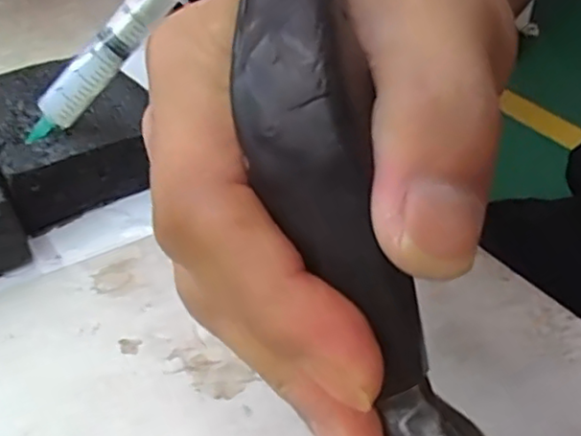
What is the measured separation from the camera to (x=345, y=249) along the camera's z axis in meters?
0.12

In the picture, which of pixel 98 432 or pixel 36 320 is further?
pixel 36 320

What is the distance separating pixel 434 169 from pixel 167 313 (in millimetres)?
178

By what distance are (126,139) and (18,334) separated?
0.334 ft

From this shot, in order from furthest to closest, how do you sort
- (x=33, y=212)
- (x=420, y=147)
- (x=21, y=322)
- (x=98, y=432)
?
(x=33, y=212)
(x=21, y=322)
(x=98, y=432)
(x=420, y=147)

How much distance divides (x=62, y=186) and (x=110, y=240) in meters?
0.03

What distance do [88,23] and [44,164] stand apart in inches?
8.70

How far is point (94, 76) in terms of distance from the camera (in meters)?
0.29

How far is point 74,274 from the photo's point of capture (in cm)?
28.5

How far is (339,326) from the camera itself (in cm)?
11.9

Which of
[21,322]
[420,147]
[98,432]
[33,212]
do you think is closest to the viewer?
[420,147]

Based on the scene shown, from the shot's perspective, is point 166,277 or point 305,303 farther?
point 166,277

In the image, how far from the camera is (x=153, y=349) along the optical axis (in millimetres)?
255

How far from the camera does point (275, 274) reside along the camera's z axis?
120mm

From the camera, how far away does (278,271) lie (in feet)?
0.39

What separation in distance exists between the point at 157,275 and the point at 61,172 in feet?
0.21

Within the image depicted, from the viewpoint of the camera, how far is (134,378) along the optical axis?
24.5 centimetres

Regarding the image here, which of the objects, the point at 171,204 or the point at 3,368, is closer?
the point at 171,204

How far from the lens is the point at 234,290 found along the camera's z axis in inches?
4.80

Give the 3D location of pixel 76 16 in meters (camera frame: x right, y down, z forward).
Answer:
(-0.155, -0.145, 0.488)

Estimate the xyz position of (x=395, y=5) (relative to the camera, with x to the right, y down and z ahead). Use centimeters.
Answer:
(2.2, -4.4, 13.9)

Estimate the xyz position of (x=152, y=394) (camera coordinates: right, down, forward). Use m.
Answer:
(-0.051, 0.066, 0.240)
